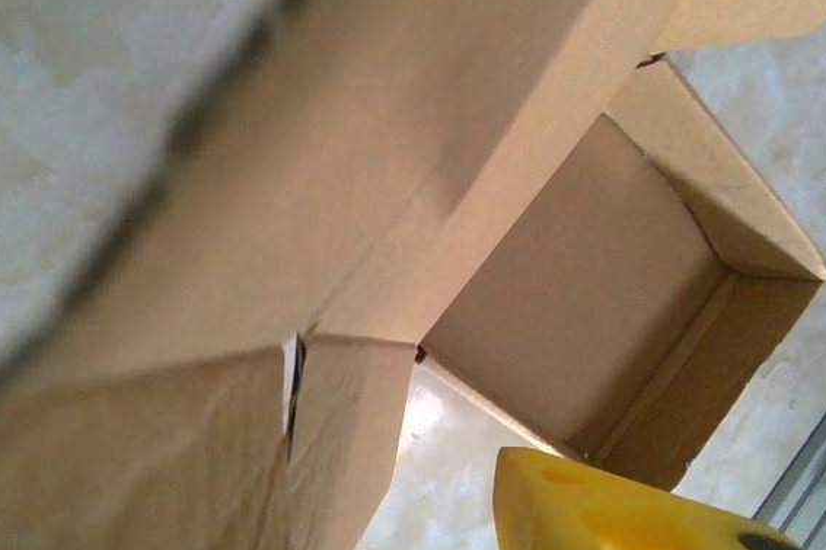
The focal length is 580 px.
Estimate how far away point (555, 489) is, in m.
0.075
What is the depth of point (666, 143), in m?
0.268
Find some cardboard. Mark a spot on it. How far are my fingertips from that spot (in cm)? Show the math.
Where the fingertips would meet: at (385, 474), depth ≈ 9.4 cm
Cardboard: at (621, 315), depth ≈ 30.8 cm
Ahead = object depth − fingertip depth = 30.8 − 9.4 = 21.4 cm
Right of the fingertips ≈ 12.9 cm
Down from the fingertips ≈ -0.7 cm
Distance = √(ahead² + right² + down²) = √(21.4² + 12.9² + (-0.7)²) = 25.0 cm
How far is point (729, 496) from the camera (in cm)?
35.8
